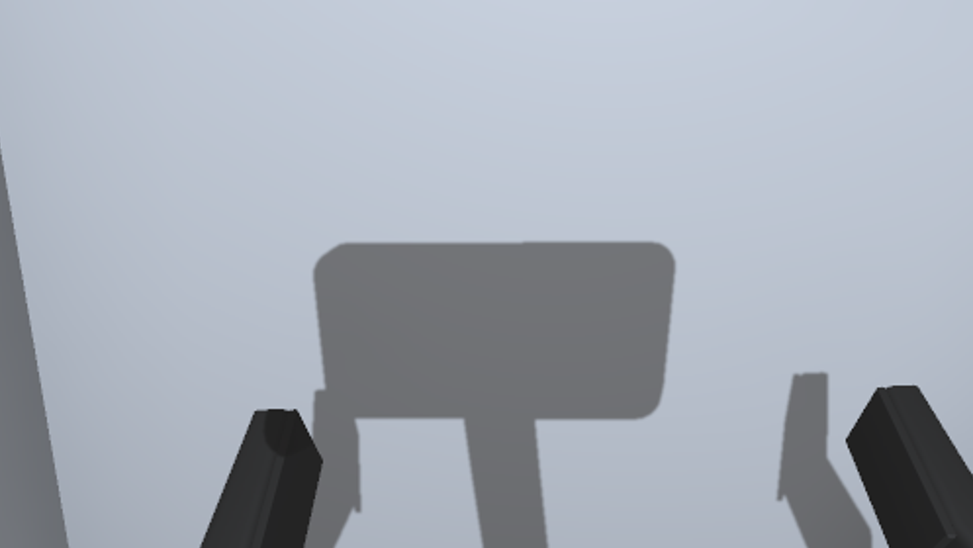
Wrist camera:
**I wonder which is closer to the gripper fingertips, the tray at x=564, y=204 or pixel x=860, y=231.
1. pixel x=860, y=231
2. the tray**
2.

